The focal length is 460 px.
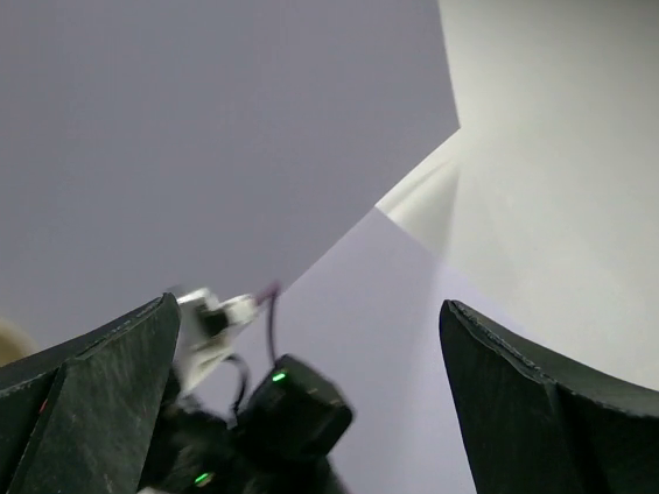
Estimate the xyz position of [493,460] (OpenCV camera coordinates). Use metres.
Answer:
(0.037, 0.048, 0.101)

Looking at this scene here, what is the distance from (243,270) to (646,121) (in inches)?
43.65

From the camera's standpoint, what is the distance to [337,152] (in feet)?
3.331

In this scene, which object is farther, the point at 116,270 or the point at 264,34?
the point at 116,270

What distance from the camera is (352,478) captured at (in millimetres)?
950

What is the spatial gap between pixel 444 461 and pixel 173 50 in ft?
2.935

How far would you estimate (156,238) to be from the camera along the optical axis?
86.9 centimetres

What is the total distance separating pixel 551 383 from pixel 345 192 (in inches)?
41.43

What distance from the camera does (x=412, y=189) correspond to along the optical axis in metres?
1.310

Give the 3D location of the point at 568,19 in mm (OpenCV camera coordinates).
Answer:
(757, -722, 1446)

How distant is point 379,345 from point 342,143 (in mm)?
472

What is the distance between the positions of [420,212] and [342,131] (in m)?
0.391

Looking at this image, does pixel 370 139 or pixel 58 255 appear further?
pixel 370 139

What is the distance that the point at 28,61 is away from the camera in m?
0.587

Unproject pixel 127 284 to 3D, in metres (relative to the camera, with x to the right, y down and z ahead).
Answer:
(-0.400, 0.075, 0.898)

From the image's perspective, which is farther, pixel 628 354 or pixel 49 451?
pixel 628 354

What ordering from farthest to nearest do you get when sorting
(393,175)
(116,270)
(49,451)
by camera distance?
(393,175) > (116,270) > (49,451)

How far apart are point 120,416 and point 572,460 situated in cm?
9.6

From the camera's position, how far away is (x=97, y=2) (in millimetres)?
590

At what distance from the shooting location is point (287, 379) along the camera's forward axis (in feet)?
1.073

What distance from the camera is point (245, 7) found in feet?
2.301

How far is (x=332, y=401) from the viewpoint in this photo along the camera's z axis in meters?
0.331

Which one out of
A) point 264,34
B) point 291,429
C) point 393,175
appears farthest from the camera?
point 393,175
